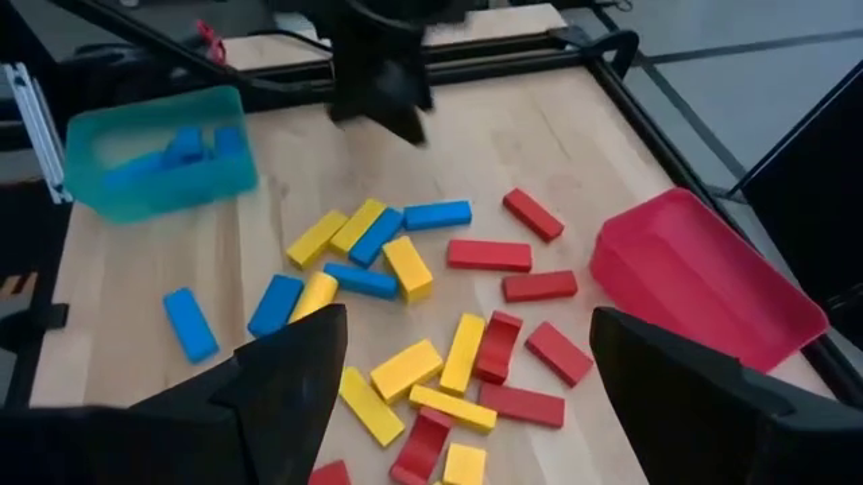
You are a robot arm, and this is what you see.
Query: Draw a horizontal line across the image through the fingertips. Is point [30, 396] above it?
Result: No
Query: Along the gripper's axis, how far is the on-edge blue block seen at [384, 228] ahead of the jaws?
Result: 0.370 m
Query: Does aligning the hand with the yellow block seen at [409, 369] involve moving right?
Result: No
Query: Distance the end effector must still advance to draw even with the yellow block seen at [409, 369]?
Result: 0.229 m
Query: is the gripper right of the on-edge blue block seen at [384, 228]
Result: Yes
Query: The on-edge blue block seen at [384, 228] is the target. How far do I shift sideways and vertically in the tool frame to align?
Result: Left 0.064 m and down 0.098 m
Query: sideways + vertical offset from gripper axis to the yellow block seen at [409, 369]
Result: Left 0.031 m and down 0.184 m
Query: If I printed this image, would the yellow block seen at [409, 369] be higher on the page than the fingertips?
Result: No
